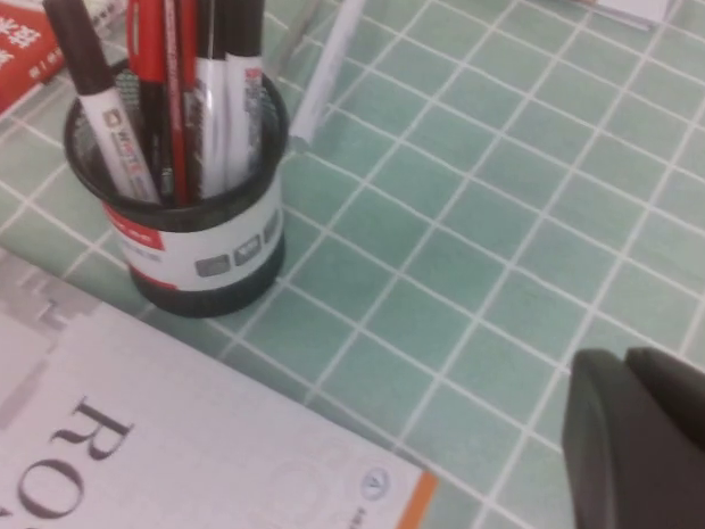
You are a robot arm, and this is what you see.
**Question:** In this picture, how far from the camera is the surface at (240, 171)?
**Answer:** 29.2 cm

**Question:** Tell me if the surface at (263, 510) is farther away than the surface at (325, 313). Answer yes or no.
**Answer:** no

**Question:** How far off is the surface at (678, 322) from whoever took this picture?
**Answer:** 37.4 cm

